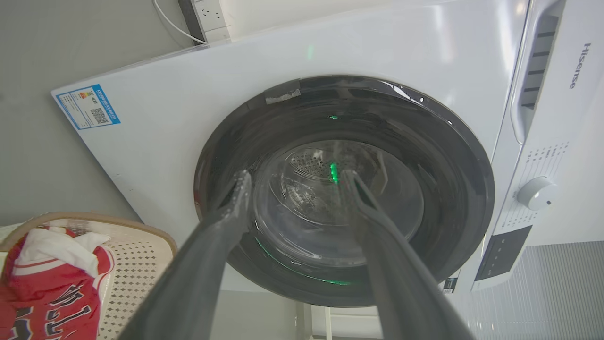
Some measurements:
**What is the true 3D distance from the surface at (191,157) to the surface at (212,109) (m)?**
0.113

**Which is at a greater distance from the camera, the surface at (191,157) or the surface at (212,109)?**
surface at (191,157)

**I want to know how far the surface at (199,90) is from the camera. Use m.**
0.354

**Please tell me the depth of the surface at (52,270) as seen from the camera. Use m.**
0.323

**Tell me how far into the scene the surface at (96,204) sits, measured from the camera. Use m.**
0.464

